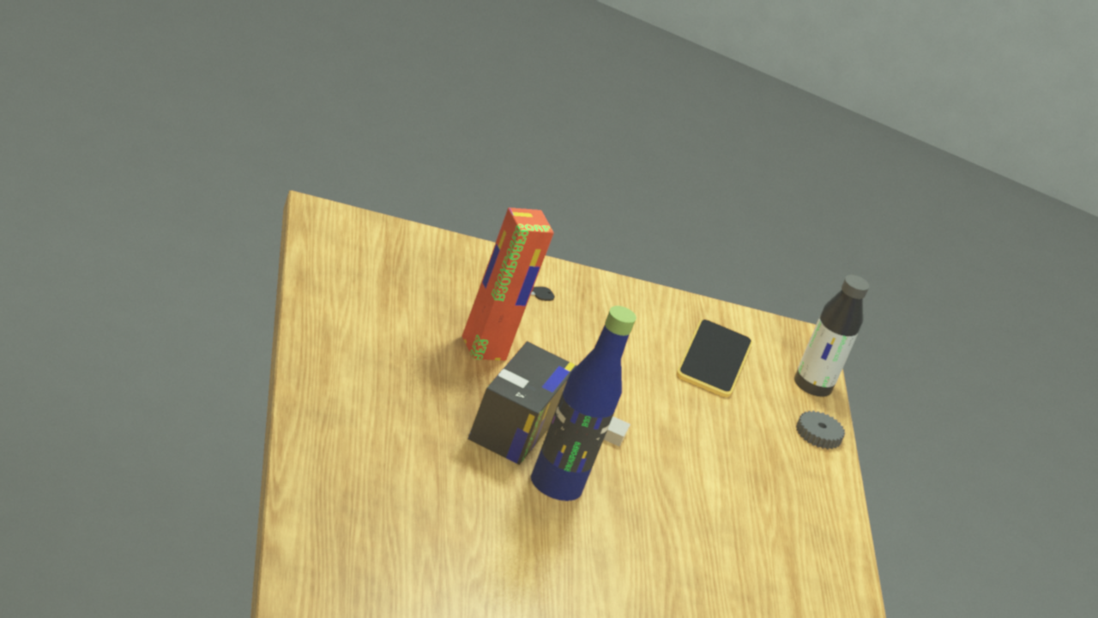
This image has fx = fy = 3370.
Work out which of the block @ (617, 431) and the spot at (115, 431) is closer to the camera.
the block @ (617, 431)
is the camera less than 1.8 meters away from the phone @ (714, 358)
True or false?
false
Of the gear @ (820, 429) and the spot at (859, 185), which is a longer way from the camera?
the spot at (859, 185)
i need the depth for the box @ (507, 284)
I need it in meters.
approximately 3.78 meters
